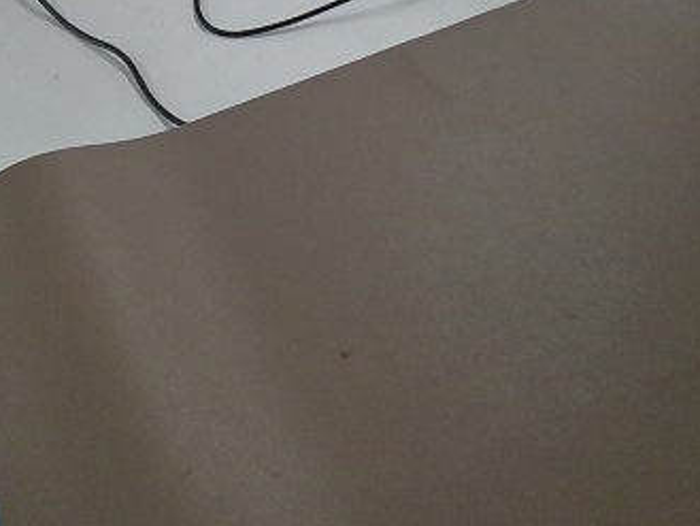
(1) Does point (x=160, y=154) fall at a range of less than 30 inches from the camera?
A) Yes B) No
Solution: A
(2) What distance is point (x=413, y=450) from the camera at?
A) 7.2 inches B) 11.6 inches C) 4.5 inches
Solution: B
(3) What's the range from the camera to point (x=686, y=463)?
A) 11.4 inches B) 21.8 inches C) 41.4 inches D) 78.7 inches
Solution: A
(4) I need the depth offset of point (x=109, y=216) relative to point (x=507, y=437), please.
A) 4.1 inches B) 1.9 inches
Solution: B
